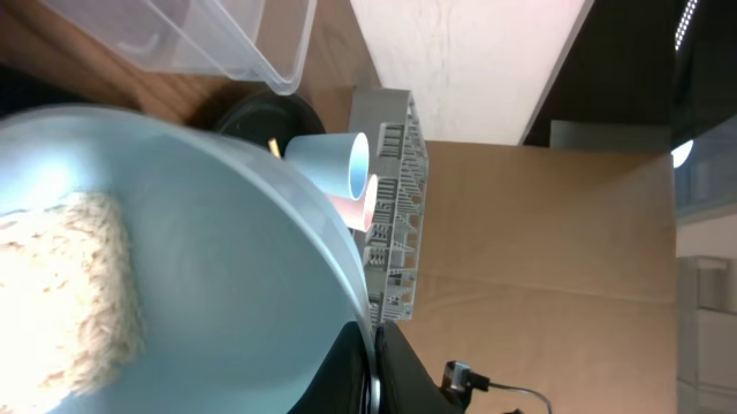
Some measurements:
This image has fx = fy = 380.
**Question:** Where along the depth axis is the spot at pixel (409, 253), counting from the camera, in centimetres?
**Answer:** 109.9

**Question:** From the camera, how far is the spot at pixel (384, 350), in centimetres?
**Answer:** 7.7

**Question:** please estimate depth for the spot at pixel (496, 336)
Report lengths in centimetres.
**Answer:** 103.6

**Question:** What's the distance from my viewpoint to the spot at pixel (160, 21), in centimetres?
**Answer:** 17.2

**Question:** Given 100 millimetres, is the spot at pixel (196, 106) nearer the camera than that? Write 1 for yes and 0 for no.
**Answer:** 0

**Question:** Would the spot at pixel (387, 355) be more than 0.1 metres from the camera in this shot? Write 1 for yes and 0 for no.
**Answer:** 0

